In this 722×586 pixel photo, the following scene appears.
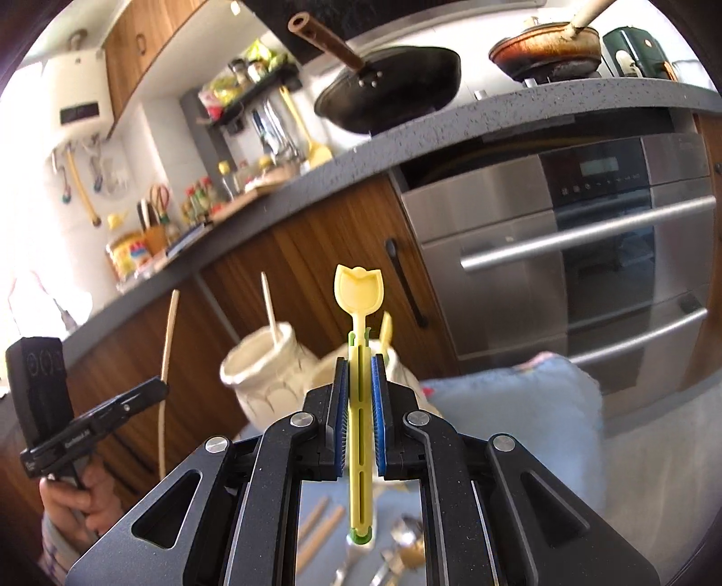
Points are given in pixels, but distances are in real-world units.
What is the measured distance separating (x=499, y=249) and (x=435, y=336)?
189mm

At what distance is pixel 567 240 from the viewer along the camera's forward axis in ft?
0.875

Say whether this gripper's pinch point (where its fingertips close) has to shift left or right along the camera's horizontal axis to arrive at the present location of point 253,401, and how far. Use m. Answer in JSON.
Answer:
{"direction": "left", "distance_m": 0.093}

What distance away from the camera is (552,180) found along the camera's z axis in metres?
0.275

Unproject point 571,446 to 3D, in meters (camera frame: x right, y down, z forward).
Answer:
(0.178, 0.126, 0.160)

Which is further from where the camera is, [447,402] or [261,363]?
[447,402]

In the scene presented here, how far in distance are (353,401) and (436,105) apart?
58.7 centimetres

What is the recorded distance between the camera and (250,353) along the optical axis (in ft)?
0.874

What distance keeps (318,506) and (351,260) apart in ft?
1.112

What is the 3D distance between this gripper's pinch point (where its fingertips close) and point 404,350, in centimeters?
36.1

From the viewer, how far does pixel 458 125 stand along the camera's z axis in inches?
10.33

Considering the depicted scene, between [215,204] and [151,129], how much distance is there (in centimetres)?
48.0

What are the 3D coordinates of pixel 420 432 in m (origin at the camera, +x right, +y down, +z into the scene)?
(0.017, 0.039, 0.073)

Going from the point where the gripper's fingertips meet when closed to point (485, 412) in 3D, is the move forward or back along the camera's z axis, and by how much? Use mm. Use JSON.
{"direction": "forward", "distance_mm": 111}

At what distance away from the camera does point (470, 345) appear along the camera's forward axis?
0.437 metres

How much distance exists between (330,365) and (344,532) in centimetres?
16.2

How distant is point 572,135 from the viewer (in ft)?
0.880

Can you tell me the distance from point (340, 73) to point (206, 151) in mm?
817

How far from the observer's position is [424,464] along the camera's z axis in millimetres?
66

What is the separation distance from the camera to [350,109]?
46.1cm

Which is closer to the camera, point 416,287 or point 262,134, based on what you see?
point 416,287

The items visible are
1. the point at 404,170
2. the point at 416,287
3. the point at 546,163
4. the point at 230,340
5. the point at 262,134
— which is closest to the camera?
the point at 546,163

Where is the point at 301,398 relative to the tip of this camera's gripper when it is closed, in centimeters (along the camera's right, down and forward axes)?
(-5.1, 4.7, 8.7)

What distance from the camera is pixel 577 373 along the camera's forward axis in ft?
0.737

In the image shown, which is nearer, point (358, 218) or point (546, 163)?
point (546, 163)

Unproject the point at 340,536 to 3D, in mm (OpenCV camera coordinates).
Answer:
(-19, 214, 180)

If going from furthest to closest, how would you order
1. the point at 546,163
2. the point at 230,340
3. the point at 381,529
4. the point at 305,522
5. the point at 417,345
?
1. the point at 230,340
2. the point at 417,345
3. the point at 546,163
4. the point at 305,522
5. the point at 381,529
